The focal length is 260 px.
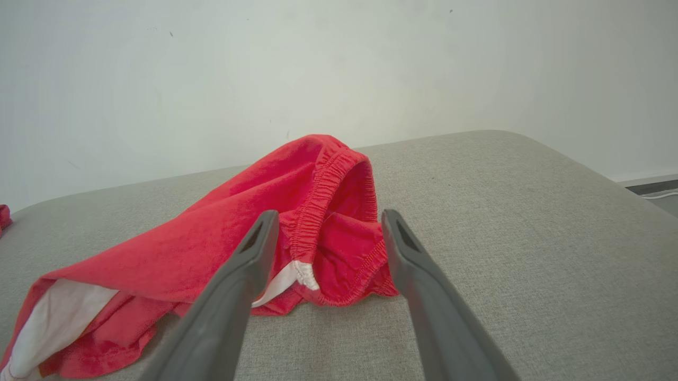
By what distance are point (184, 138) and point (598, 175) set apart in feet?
2.42

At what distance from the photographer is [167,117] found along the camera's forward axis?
22.19 inches

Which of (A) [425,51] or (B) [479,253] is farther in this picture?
(A) [425,51]

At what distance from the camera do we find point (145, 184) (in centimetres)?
42.3

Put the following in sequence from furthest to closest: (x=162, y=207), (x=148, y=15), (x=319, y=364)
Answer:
(x=148, y=15) → (x=162, y=207) → (x=319, y=364)

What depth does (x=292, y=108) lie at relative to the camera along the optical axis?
56.1cm

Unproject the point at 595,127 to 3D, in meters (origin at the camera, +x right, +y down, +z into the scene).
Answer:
(0.594, -0.197, 0.584)

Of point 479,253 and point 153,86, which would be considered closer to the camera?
point 479,253

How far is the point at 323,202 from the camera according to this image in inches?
6.88

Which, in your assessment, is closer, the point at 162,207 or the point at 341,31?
the point at 162,207

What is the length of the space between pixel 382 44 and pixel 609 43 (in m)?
0.46

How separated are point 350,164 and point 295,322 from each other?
0.403ft

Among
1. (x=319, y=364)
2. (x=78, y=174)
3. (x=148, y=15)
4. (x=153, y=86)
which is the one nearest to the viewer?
(x=319, y=364)

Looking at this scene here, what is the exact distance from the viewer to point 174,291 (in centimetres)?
16.3

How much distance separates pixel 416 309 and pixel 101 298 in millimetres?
223

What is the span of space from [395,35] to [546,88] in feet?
1.14

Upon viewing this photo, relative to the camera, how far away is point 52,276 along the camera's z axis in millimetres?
161

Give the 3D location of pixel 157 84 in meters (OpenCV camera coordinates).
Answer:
(-0.384, -0.268, 0.530)

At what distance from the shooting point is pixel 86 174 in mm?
625

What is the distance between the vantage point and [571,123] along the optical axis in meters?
0.58

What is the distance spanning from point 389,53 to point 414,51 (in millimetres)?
50

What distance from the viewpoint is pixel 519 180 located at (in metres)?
0.30

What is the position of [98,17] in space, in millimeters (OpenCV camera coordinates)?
(-464, -374, 464)
